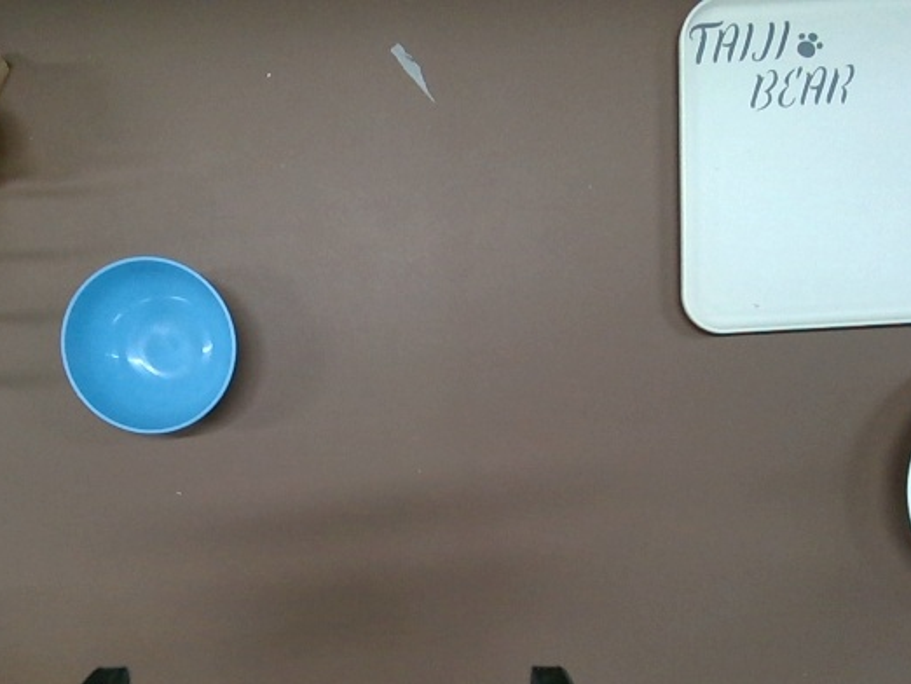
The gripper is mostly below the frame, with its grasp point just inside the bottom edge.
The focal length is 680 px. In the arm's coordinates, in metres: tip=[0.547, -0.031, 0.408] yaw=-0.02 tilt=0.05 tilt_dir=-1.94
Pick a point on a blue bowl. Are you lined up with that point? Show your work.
Blue bowl: at (147, 339)
Where the gripper would land: (372, 434)
Error right in the picture ≈ -0.181 m
Error up in the picture ≈ 0.083 m
Picture right, in the arm's axes = (cos(yaw), sin(yaw)) = (cos(-0.02), sin(-0.02)) = (1.000, -0.020)
Picture up, in the arm's axes = (-sin(yaw), cos(yaw)) = (0.020, 1.000)
Move = error right × picture right + error up × picture up = -0.181 × (1.000, -0.020) + 0.083 × (0.020, 1.000) = (-0.179, 0.087) m
Target = tip + move = (0.547, -0.031) + (-0.179, 0.087) = (0.368, 0.056) m
Distance to move = √((-0.179)² + 0.087²) = 0.199 m
Lined up (within 0.02 m)? 0.199 ≥ 0.02, so no
